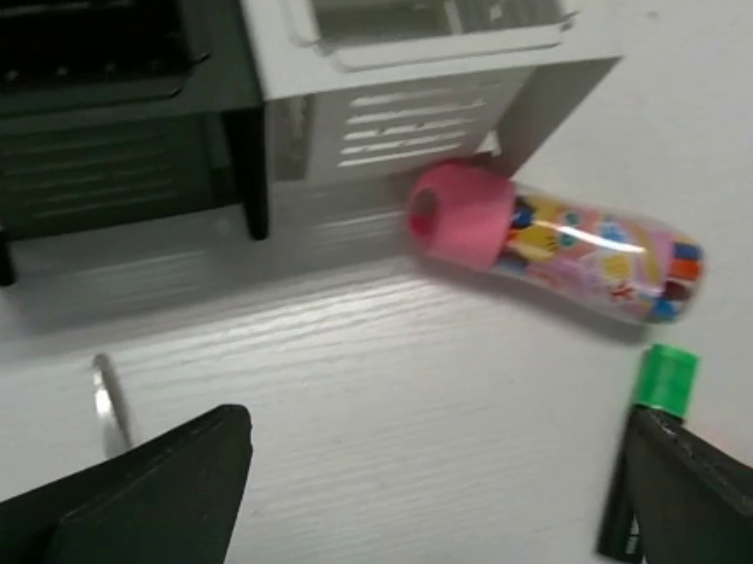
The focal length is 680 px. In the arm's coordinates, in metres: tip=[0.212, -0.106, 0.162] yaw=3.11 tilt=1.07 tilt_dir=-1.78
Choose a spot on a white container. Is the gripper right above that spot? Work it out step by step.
White container: at (412, 42)
Where the gripper would land: (344, 438)
Gap right in the picture ≈ -0.001 m
Gap up in the picture ≈ 0.104 m
Picture right, in the arm's axes = (cos(yaw), sin(yaw)) = (cos(3.11), sin(3.11)) = (-1.000, 0.032)
Picture up, in the arm's axes = (-sin(yaw), cos(yaw)) = (-0.032, -1.000)
Move = gap right × picture right + gap up × picture up = -0.001 × (-1.000, 0.032) + 0.104 × (-0.032, -1.000) = (-0.002, -0.104) m
New position = tip + move = (0.212, -0.106) + (-0.002, -0.104) = (0.210, -0.210) m
Length of the move = √((-0.002)² + (-0.104)²) = 0.104 m
Lined up (within 0.02 m)? 0.104 ≥ 0.02, so no
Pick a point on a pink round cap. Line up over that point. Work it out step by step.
Pink round cap: at (463, 206)
Where the gripper would land: (344, 438)
Gap right in the picture ≈ 0.041 m
Gap up in the picture ≈ 0.094 m
Picture right, in the arm's axes = (cos(yaw), sin(yaw)) = (cos(3.11), sin(3.11)) = (-1.000, 0.032)
Picture up, in the arm's axes = (-sin(yaw), cos(yaw)) = (-0.032, -1.000)
Move = gap right × picture right + gap up × picture up = 0.041 × (-1.000, 0.032) + 0.094 × (-0.032, -1.000) = (-0.044, -0.093) m
New position = tip + move = (0.212, -0.106) + (-0.044, -0.093) = (0.168, -0.199) m
Length of the move = √((-0.044)² + (-0.093)²) = 0.103 m
Lined up before the move (within 0.02 m)? 0.103 ≥ 0.02, so no
